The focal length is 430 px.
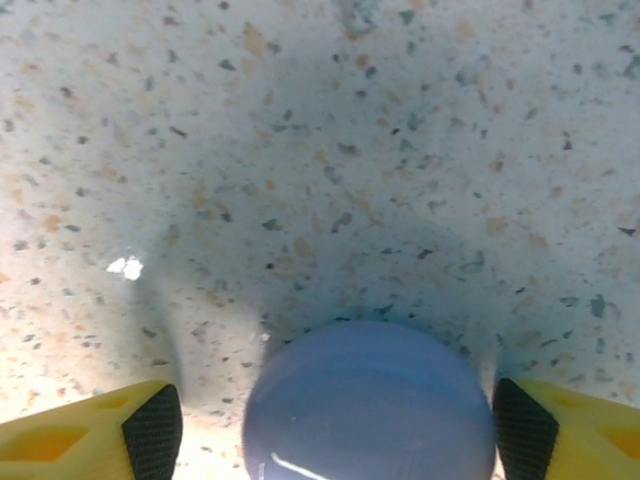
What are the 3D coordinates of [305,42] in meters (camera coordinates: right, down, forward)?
(-0.003, -0.034, 0.073)

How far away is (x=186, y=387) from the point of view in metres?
0.097

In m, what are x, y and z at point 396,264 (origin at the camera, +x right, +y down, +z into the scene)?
(0.015, 0.005, 0.085)

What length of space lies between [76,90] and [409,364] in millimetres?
78

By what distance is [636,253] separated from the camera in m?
0.080

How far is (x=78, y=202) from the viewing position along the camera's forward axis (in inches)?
3.36

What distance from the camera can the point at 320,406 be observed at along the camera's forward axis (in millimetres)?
75

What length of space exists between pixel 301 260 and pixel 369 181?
0.021 m

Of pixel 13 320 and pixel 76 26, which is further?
pixel 13 320

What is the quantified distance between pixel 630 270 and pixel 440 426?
0.159 feet

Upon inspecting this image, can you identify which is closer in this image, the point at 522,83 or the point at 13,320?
the point at 522,83

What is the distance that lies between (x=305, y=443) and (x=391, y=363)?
0.069 ft

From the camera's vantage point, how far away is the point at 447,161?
7.8 cm

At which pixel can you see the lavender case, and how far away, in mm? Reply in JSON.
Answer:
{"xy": [367, 412], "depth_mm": 74}

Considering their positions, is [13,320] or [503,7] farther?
[13,320]

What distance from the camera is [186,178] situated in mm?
82

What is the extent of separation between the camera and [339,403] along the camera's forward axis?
0.074 m

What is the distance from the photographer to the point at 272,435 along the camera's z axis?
0.077 meters
